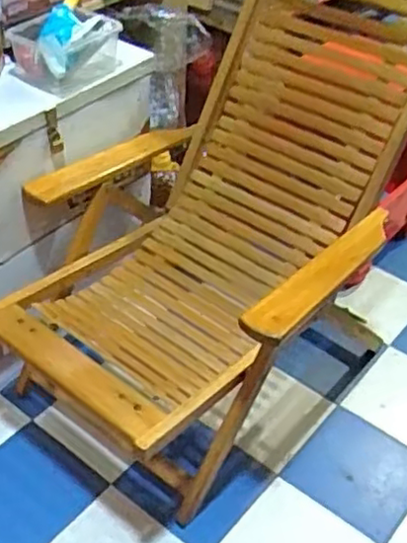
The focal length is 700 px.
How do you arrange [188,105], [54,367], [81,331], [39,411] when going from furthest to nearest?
[188,105]
[39,411]
[81,331]
[54,367]

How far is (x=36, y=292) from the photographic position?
1.34 metres

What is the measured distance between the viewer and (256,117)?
5.267 ft

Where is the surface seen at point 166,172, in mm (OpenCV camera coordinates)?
(-91, -239, 1700)

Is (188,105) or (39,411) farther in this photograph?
(188,105)

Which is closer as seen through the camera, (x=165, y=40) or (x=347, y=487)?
(x=347, y=487)

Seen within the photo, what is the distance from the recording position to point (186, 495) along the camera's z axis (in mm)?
1343

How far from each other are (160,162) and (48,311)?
20.64 inches

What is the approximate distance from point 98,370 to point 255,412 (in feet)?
1.54

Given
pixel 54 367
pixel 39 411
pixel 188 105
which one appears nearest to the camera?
pixel 54 367

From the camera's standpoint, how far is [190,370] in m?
1.35

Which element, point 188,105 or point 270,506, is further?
point 188,105

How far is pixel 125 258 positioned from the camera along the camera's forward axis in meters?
1.53

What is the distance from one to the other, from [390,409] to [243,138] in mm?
692

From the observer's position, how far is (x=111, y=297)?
4.989ft

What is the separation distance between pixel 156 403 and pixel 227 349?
0.23 m

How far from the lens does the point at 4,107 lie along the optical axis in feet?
4.16

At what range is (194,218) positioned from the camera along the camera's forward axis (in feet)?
5.17

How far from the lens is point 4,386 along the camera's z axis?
1.50 meters

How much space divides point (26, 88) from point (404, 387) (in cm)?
106.1

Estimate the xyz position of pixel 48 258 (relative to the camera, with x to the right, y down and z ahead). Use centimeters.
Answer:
(-32.6, -2.8, 145.7)

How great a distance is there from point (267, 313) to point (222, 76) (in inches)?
25.43

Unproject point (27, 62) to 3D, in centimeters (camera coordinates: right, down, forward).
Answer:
(-32.8, -38.7, 129.8)
